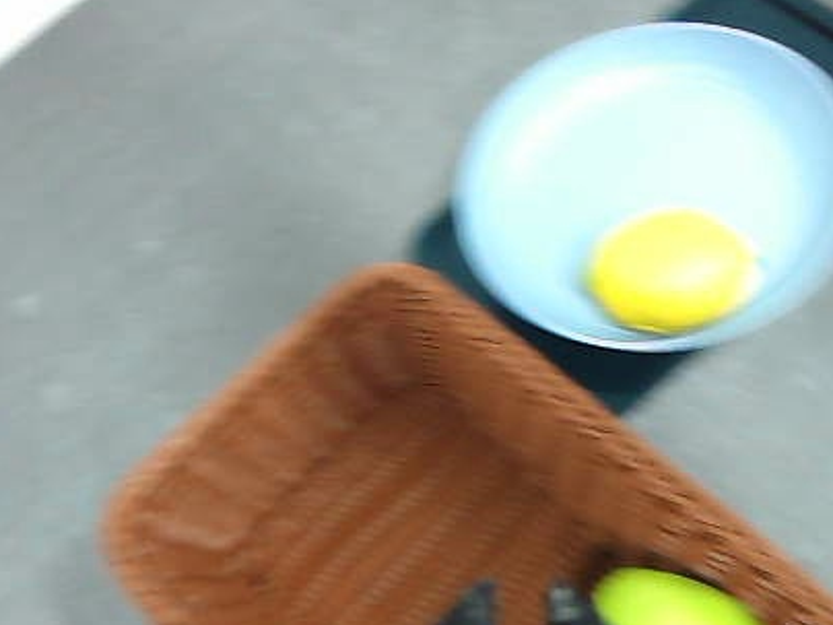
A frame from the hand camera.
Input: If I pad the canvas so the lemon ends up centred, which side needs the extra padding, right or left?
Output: right
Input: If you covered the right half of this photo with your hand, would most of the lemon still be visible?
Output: no
